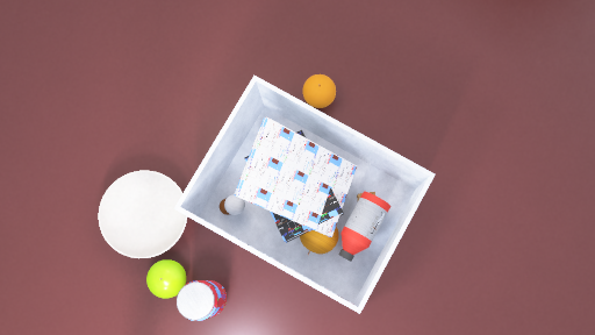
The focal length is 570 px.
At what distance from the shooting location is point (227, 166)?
4.134ft

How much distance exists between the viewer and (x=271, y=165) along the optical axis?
3.523 feet

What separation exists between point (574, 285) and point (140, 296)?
936 mm

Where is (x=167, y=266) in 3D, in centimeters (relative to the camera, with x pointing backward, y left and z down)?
(-117.2, 26.3, 20.3)

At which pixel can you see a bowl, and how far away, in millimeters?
(142, 214), 1258 millimeters

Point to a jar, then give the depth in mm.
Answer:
[201, 299], 1087 mm

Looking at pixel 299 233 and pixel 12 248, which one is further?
pixel 12 248

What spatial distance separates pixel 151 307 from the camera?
122.3 centimetres

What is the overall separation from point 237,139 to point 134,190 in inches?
9.98

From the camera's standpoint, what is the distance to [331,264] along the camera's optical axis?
1220mm

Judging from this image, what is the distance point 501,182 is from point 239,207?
0.575m

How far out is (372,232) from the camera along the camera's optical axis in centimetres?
114.0

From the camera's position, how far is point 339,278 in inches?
47.78

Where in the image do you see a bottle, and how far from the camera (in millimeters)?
(363, 225), 1133 millimeters

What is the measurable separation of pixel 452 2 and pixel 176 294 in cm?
89.7

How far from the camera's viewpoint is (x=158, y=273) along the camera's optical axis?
1.164 m

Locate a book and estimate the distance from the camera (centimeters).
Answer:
[294, 177], 110.0 centimeters

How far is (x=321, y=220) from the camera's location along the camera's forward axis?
1.131 meters

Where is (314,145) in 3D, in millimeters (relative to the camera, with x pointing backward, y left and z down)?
(-1122, -34, -41)
